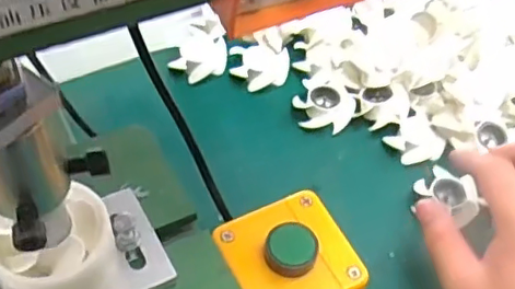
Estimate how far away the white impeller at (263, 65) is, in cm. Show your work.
Endpoints: (229, 69), (290, 68)
Actual span ≈ 4.7 cm
Apparent span = sqrt((290 - 229)^2 + (69 - 68)^2) = 61 px
Focal length ≈ 640 px
Distance from the camera = focal length * actual span / apparent span = 640 * 4.7 / 61 = 49.3 cm
